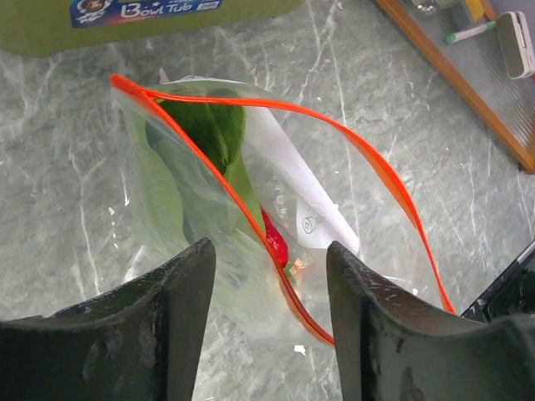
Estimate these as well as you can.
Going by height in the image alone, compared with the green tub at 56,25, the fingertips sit lower.
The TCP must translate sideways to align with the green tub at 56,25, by 0.16 meters left.
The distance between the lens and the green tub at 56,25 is 0.26 meters.
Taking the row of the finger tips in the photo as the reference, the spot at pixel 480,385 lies below it.
